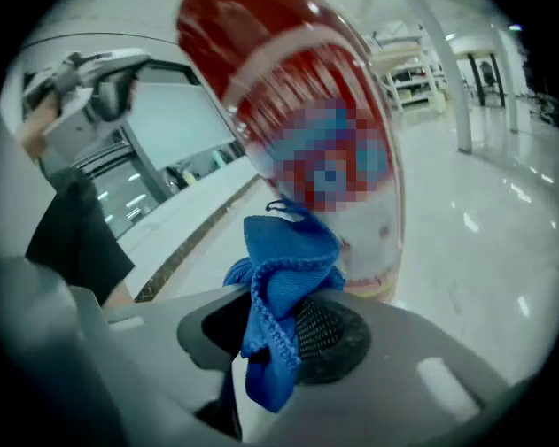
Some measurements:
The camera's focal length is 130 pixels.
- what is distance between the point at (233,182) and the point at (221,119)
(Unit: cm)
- 148.5 centimetres
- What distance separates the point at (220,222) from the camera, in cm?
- 107.4 centimetres
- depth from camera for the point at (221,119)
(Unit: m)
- 1.830 metres
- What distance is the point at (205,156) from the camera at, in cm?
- 150.2 centimetres
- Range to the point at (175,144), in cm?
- 114.6 centimetres
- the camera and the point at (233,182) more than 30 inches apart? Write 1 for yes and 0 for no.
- 1
